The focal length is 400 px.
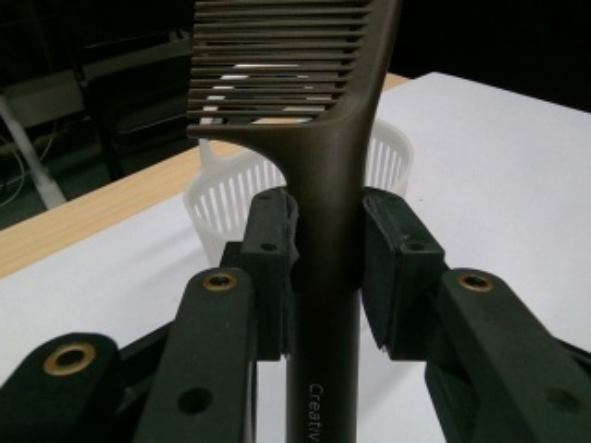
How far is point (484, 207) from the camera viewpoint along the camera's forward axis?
339mm

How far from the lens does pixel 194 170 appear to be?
0.439 metres

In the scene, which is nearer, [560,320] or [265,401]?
[265,401]

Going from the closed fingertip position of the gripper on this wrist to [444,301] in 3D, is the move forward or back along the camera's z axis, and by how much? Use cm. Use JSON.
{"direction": "back", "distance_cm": 3.9}

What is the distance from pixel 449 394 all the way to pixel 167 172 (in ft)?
1.366

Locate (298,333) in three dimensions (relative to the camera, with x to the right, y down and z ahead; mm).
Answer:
(1, 28, 102)

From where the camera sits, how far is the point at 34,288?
292 millimetres

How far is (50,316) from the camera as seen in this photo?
27.3 centimetres

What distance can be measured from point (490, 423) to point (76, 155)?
1991 millimetres

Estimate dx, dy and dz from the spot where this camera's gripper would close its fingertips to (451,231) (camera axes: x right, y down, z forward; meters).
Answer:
(0.114, 0.006, 0.207)

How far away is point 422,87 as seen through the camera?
0.533 meters

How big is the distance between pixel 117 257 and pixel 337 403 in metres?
0.259

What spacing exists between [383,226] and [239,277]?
3.4cm

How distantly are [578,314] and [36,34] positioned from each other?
6.109 ft

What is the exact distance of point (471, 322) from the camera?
63 millimetres

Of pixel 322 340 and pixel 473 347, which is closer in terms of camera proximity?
pixel 473 347

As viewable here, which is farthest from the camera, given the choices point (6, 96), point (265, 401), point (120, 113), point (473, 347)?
point (6, 96)

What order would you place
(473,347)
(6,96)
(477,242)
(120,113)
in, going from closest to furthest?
(473,347)
(477,242)
(120,113)
(6,96)

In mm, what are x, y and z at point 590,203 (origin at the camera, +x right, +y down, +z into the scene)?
(250, -15, 335)

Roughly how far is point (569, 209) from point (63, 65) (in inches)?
70.38

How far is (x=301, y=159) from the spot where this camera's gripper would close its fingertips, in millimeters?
24

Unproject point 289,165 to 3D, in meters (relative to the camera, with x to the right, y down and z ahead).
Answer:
(-0.002, -0.014, 0.099)

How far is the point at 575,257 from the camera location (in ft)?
0.953

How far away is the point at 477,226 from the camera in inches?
12.63

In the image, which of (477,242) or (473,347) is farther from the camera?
(477,242)

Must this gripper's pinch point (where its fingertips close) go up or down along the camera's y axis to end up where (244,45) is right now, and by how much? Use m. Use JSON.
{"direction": "up", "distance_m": 0.046}

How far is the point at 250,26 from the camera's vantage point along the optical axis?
10.0 centimetres
